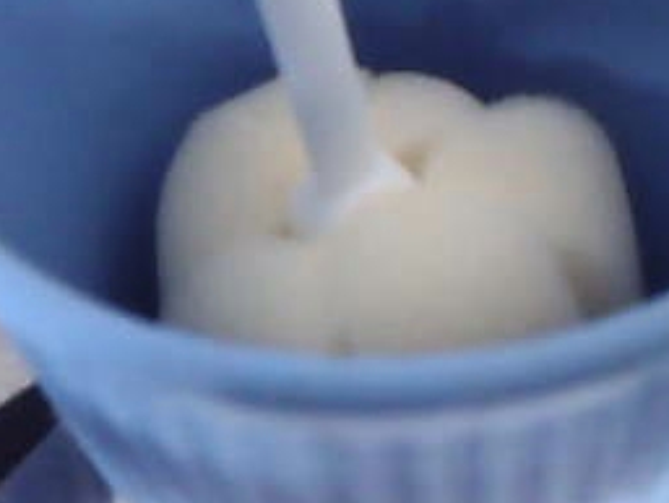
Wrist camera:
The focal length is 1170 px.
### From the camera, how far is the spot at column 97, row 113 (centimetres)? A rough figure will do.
11 cm.

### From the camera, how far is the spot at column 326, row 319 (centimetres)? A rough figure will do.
10 cm.

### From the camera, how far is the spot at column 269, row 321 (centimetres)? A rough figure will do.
10 cm.

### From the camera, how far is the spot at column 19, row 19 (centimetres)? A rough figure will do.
10 cm.

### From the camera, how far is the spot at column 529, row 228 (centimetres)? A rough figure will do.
11 cm.

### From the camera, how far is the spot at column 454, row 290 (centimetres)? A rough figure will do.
10 cm.

